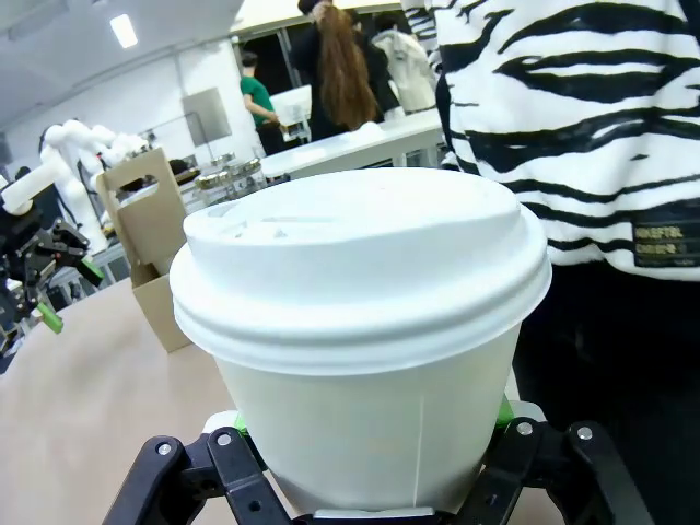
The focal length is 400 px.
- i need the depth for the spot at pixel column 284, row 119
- 15.4 ft or so.
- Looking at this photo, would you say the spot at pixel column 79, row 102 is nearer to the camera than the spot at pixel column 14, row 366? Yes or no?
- no
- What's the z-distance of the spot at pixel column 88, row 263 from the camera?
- The camera is 1.4 ft from the spot at pixel column 88, row 263.
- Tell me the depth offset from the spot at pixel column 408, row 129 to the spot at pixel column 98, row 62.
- Estimated 8.6 ft.
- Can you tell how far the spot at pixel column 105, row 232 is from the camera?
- About 6.8 ft.
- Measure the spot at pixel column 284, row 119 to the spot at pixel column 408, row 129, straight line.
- I get 11.5 ft.
